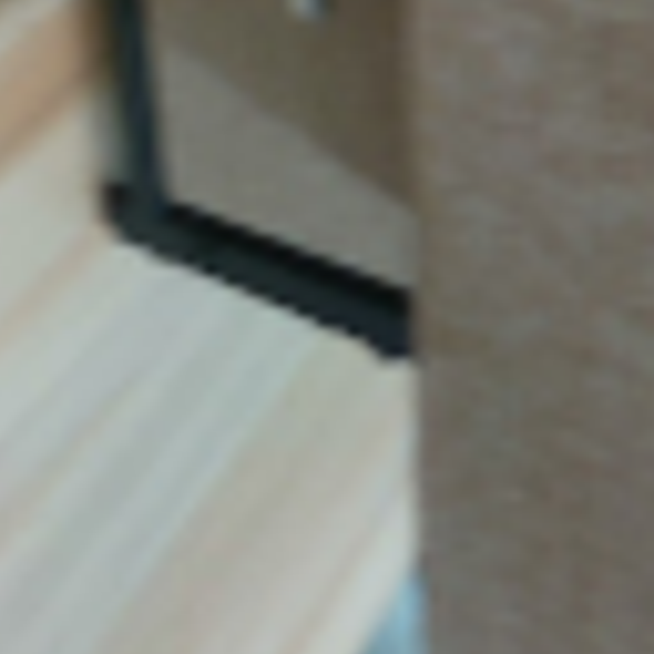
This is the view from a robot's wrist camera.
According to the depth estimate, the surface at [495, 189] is twenty-seven centimetres from the camera.
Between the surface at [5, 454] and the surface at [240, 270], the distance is eleven centimetres.
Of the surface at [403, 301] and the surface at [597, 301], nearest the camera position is the surface at [597, 301].
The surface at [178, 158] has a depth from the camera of fifty-one centimetres.
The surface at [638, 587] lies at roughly twenty-eight centimetres from the camera.
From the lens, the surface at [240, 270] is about fifty-one centimetres away.
